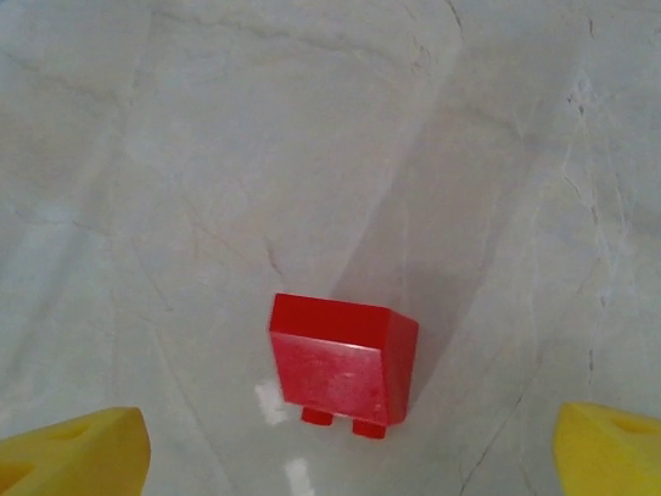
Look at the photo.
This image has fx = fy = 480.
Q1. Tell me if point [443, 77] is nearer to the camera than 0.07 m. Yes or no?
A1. No

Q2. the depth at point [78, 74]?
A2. Roughly 0.237 m

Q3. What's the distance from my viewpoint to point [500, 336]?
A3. Roughly 0.130 m

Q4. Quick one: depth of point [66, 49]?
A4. Roughly 0.246 m

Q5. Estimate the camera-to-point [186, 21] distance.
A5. Roughly 0.215 m

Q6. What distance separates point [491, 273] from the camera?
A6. Roughly 0.136 m

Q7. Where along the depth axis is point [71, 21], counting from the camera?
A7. Roughly 0.251 m

